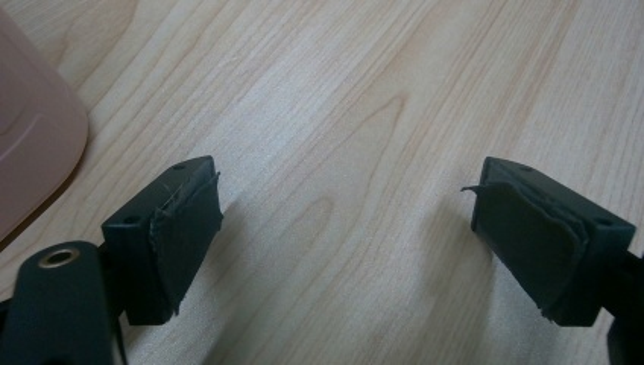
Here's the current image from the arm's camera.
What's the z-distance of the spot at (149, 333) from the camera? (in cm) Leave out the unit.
9.0
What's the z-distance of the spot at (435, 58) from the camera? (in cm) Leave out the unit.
13.1
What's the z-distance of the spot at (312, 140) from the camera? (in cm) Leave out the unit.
11.5
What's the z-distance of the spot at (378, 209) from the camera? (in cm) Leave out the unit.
10.6
